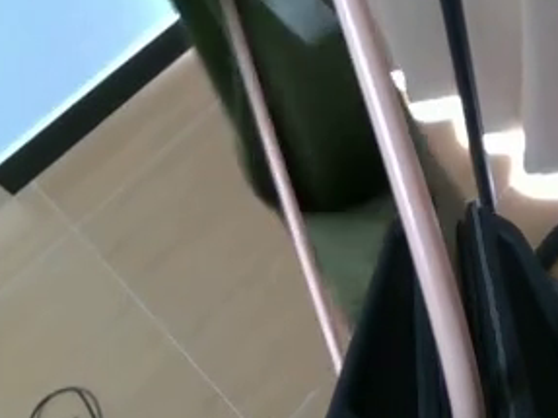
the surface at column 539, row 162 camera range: 3.7 ft
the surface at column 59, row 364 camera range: 4.8 ft
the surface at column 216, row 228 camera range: 4.9 ft
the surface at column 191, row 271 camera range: 4.7 ft
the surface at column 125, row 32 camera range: 6.1 ft
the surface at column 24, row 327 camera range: 5.2 ft
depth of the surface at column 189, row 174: 5.3 ft
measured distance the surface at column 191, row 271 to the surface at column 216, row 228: 0.4 ft
